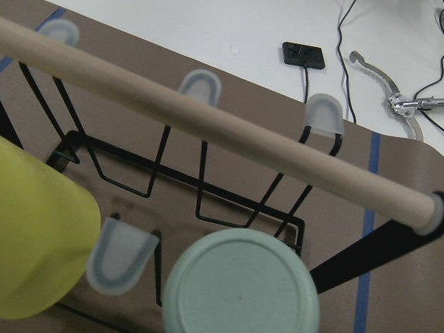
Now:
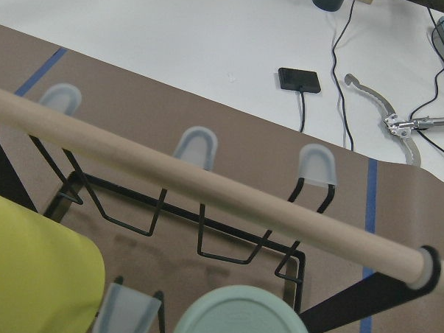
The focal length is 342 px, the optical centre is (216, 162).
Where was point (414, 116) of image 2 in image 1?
[419, 96]
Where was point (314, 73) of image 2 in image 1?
[319, 49]
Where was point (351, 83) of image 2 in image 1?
[356, 61]
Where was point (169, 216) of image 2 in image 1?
[168, 181]
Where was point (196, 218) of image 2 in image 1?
[196, 183]
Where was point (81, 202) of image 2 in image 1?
[78, 162]
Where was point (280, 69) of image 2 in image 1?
[284, 43]
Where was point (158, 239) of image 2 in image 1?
[156, 203]
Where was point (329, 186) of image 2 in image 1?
[336, 135]
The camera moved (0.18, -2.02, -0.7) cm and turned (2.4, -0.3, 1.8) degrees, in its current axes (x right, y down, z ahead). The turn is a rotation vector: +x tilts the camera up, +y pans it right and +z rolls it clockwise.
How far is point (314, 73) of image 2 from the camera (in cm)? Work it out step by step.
In image 1: (319, 49)
Lens distortion: small
With the camera's turn undone = (319, 49) rotated by (-2.4, 0.3, -1.8) degrees = (316, 61)
Parallax in y = 61 - 73 = -12 px
Pixels from centre = 61 - 162 = -101 px
Depth = (focal length * move down - pixels from centre * move ahead) / parallax = (342 * (-2.02) - (-101) * (-0.7)) / (-12) = (-690.84 - 70.7) / (-12) = -761.54 / (-12) = 63.5 cm
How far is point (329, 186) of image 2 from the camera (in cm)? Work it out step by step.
In image 1: (336, 135)
Lens distortion: small
With the camera's turn undone = (336, 135) rotated by (-2.4, 0.3, -1.8) degrees = (337, 146)
Parallax in y = 146 - 186 = -40 px
Pixels from centre = 146 - 162 = -16 px
Depth = (focal length * move down - pixels from centre * move ahead) / parallax = (342 * (-2.02) - (-16) * (-0.7)) / (-40) = (-690.84 - 11.2) / (-40) = -702.04 / (-40) = 17.6 cm
